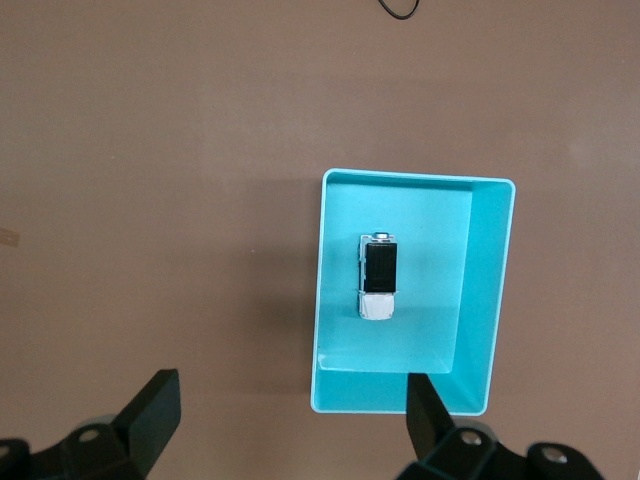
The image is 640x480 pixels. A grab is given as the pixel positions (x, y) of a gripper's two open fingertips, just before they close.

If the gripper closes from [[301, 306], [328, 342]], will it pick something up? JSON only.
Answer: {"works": true}

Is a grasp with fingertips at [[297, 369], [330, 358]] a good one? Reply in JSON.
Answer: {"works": true}

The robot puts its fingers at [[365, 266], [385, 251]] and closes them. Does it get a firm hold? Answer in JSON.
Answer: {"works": false, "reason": "too_narrow"}

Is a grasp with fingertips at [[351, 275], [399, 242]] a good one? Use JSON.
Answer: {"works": true}

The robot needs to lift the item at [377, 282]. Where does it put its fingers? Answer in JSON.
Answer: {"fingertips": [[352, 274], [397, 274]]}

